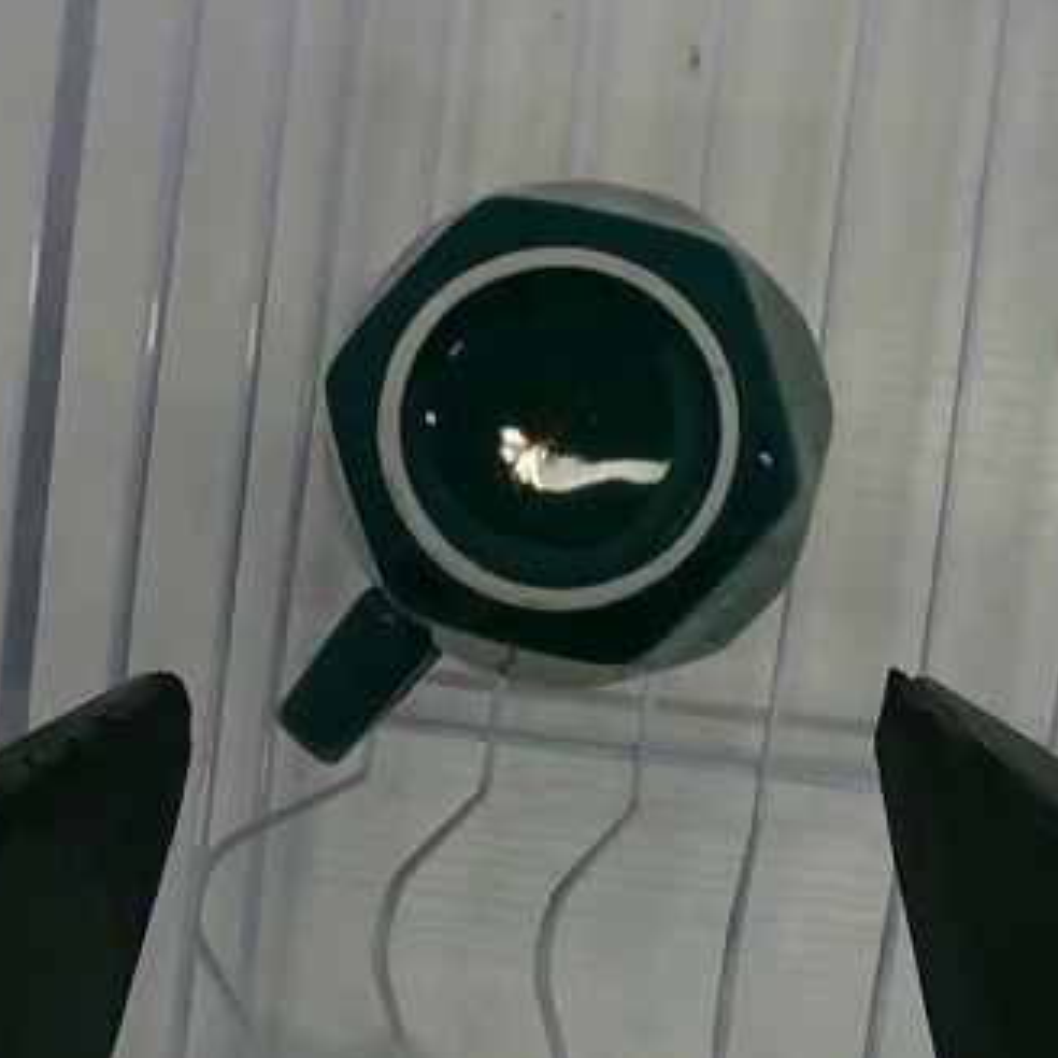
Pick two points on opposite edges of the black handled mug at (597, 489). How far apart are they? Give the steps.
Actual span: about 6.5 cm
Endpoints: (330, 455), (807, 517)
Span in pixels = sqrt((807 - 330)^2 + (517 - 455)^2) = 481 px
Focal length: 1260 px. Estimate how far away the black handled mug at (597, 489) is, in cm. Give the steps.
Depth = focal length * actual span / span in pixels = 1260 * 6.5 / 481 = 17.0 cm
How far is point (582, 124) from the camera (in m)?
0.29
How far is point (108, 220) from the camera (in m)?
0.30
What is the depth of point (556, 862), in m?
0.30
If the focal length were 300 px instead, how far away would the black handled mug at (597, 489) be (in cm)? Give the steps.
Depth = focal length * actual span / span in pixels = 300 * 6.5 / 481 = 4.1 cm
